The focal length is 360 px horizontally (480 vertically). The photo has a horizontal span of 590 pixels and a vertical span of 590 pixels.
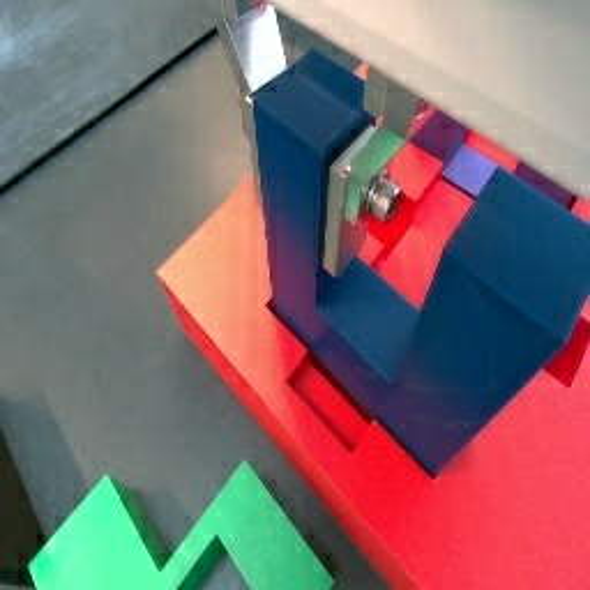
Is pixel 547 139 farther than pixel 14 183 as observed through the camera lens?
No

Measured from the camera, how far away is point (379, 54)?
0.075 metres

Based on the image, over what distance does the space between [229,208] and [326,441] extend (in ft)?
0.413

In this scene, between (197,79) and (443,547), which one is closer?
(443,547)

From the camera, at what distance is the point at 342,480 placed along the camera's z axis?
15.7 cm

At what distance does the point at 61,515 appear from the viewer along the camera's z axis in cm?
21.1

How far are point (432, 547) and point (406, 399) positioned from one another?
46mm

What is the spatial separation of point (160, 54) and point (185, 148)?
11.8 cm

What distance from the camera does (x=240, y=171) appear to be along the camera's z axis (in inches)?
12.73

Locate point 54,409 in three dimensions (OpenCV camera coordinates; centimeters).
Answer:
(-15.7, 5.8, 23.9)

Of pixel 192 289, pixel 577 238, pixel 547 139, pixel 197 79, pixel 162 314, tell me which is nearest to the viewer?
pixel 547 139

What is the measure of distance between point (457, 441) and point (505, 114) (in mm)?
97

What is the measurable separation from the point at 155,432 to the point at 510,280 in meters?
0.209

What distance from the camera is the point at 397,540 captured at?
0.145m

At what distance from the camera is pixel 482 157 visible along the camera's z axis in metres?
0.253

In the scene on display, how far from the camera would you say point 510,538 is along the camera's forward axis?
142mm

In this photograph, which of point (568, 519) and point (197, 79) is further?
point (197, 79)

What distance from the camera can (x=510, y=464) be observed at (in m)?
0.154

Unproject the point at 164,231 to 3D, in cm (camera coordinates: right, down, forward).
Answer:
(-10.3, -4.0, 29.9)

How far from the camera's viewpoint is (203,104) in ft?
1.214

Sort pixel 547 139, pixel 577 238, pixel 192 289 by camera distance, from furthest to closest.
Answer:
pixel 192 289
pixel 577 238
pixel 547 139

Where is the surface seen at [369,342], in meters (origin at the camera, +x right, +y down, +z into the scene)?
(0.035, 0.015, 0.156)
